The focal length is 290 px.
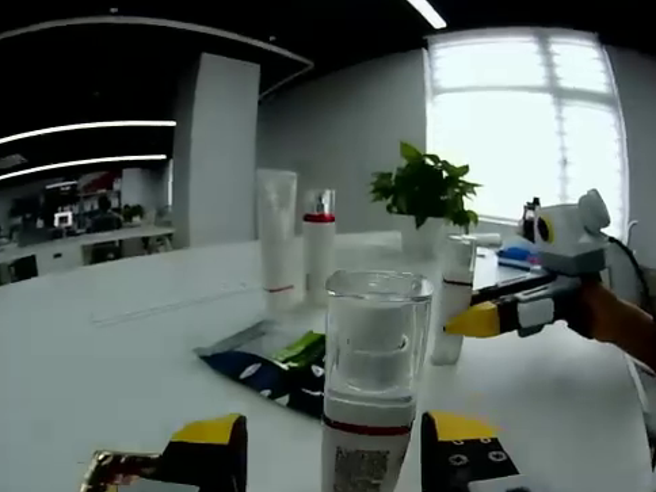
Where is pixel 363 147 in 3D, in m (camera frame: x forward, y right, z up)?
(2.609, 0.338, 0.948)

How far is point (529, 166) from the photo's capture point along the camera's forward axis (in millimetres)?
1672

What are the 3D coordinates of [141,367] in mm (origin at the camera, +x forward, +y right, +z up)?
(204, -172, -106)

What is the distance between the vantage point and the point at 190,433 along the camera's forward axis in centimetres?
7.5

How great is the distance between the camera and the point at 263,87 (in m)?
3.109

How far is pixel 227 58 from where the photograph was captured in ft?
7.936

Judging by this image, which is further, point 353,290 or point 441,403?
point 441,403

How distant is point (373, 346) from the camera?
65 millimetres

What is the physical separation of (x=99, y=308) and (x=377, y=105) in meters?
2.693

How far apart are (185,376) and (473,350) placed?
11.08 inches

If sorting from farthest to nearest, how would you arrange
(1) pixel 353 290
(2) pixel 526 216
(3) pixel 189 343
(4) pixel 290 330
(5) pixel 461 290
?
(2) pixel 526 216 > (4) pixel 290 330 > (3) pixel 189 343 > (5) pixel 461 290 > (1) pixel 353 290

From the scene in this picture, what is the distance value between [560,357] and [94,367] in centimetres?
49.0

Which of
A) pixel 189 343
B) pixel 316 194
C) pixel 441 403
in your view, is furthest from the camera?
pixel 316 194

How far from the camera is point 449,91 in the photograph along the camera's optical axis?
2026 mm

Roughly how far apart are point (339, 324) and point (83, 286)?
64.2 centimetres

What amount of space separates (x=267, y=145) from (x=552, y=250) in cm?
365.8

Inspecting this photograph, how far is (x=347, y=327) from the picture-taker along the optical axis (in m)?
0.067

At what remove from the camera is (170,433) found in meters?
0.135

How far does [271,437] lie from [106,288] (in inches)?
19.66

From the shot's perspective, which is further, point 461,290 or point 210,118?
point 210,118

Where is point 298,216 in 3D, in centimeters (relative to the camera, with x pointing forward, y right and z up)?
(312.6, -31.7, 32.9)

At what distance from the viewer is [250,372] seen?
8.47 inches

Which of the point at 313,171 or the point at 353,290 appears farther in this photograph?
the point at 313,171
